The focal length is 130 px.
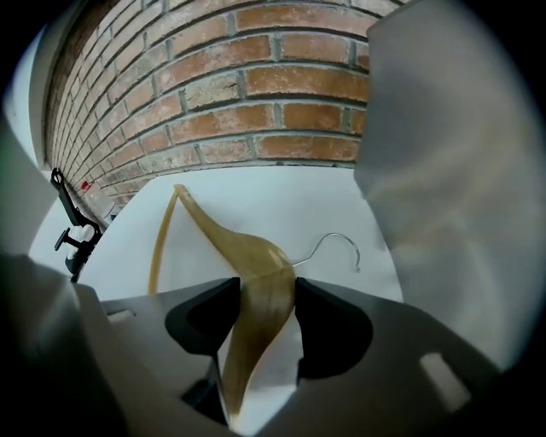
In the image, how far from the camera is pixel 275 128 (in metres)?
0.210

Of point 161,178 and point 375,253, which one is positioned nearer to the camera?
point 375,253

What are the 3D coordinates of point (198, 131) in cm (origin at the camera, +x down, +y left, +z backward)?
(-17.5, 14.8, -21.7)

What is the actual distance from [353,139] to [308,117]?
0.321ft

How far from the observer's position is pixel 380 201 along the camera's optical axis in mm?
130

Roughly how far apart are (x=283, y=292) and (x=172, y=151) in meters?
0.365

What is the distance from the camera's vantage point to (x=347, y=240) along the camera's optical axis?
0.133 meters

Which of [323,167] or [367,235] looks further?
[323,167]

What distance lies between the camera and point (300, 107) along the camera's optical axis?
0.581 feet

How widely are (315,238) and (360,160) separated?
15.2 centimetres

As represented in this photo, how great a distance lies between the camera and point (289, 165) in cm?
26.1

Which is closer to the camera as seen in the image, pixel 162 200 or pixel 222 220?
pixel 222 220

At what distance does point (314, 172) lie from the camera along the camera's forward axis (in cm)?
23.4

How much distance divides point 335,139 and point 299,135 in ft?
0.228

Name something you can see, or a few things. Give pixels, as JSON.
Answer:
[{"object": "wooden hanger", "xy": [253, 259]}, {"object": "wire hook", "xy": [334, 234]}]

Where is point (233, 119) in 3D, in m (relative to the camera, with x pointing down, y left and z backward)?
(-0.179, 0.068, -0.201)

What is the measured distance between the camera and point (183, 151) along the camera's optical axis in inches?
9.87

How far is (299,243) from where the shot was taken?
0.136 meters
